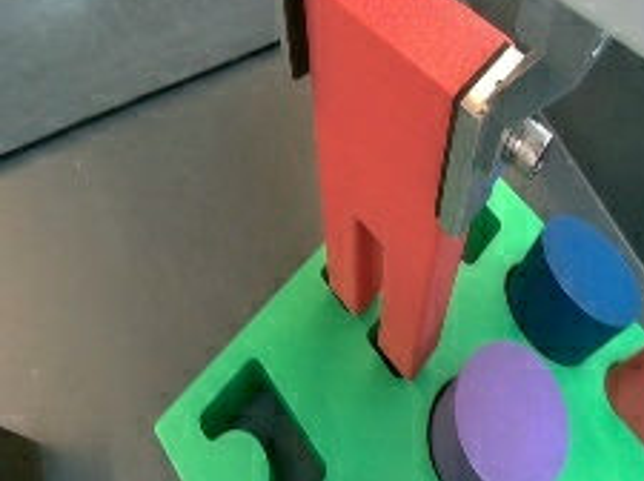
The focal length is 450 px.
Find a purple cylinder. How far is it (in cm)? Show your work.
Position in the image: (499, 430)
Edges: (434, 446), (561, 403)
Apparent span = √((561 − 434)² + (446 − 403)²) = 134 px
Physical span ≈ 6.0 cm
Depth = focal length × physical span ÷ apparent span = 450 × 6.0 ÷ 134 = 20.1 cm
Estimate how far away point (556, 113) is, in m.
0.378
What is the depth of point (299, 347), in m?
0.248
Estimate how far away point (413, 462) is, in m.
0.229
